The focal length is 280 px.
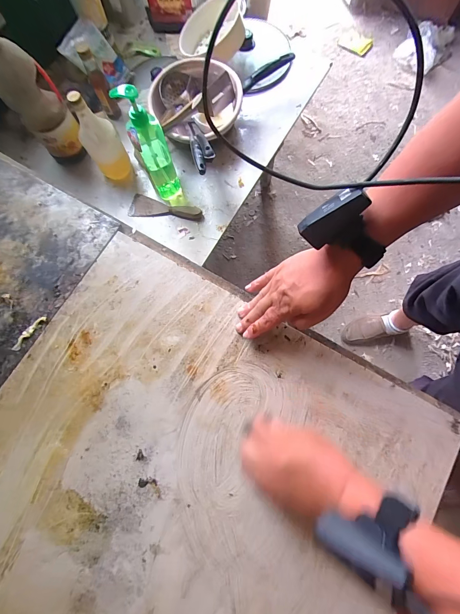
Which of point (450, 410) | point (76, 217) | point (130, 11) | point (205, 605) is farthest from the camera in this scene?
point (130, 11)

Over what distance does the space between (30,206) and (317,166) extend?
1134mm

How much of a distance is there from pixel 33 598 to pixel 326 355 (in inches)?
19.23

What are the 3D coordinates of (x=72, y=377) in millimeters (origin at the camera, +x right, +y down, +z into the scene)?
(-237, 106, 422)

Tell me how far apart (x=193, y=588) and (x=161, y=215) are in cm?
72.5

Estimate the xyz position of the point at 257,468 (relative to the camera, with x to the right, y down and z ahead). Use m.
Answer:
(0.032, 0.184, 0.321)

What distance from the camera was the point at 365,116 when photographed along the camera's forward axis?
1.267m

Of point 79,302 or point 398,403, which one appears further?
point 79,302

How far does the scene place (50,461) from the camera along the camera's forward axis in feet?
1.280

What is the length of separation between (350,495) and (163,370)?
27.4 centimetres

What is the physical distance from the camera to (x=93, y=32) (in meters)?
0.747

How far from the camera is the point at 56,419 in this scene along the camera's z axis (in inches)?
15.90

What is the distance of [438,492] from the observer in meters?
0.365

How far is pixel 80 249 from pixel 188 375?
0.279 m

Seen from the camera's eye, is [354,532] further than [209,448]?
No

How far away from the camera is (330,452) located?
0.995ft

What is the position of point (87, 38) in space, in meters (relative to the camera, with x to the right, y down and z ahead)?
(-0.377, -0.709, 0.744)

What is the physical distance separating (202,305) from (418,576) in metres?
0.358

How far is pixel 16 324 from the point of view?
0.444 meters

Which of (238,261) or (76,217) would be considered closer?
(76,217)

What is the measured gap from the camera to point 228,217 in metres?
0.730

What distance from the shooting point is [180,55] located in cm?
83.2

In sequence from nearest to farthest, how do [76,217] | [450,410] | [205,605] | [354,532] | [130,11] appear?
1. [354,532]
2. [205,605]
3. [450,410]
4. [76,217]
5. [130,11]
